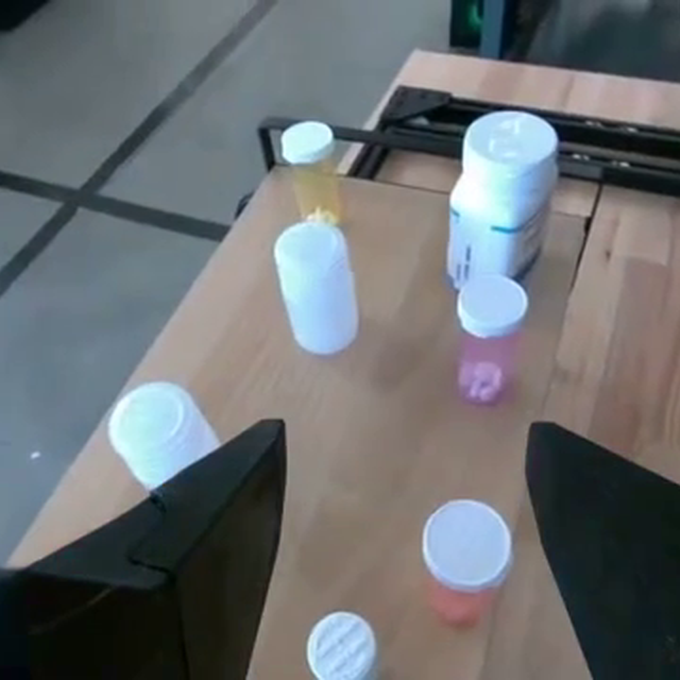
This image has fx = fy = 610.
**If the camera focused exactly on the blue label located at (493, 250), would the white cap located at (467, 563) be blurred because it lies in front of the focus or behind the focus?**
In front of the focus

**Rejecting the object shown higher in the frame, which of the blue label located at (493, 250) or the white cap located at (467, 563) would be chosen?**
The white cap

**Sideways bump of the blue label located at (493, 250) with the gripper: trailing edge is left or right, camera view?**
Left

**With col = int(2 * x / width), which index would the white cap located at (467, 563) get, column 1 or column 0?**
Column 1

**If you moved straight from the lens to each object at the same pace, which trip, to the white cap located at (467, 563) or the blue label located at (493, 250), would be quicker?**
The white cap

